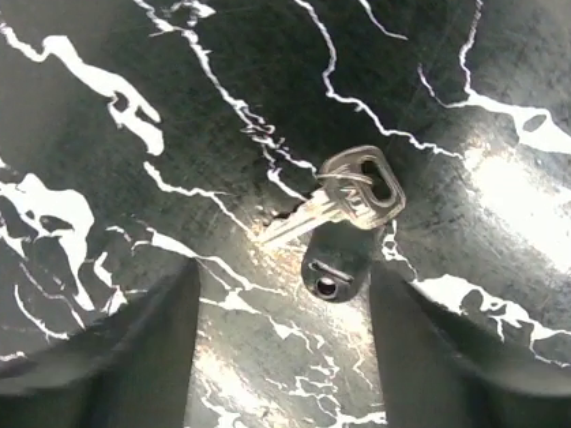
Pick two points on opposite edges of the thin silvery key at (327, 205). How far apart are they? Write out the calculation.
Physical span ≈ 5.1 cm
Edge pixels: (260, 239), (392, 173)
Span in the image = √((392 - 260)² + (239 - 173)²) = 148 px
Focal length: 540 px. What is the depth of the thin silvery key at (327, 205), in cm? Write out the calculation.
Distance from the camera = focal length × physical span / span in the image = 540 × 5.1 / 148 = 18.6 cm
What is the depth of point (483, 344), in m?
0.088
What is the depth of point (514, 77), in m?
0.152
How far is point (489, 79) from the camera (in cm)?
15.4
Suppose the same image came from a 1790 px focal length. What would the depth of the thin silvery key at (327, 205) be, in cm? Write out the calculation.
Distance from the camera = focal length × physical span / span in the image = 1790 × 5.1 / 148 = 61.7 cm
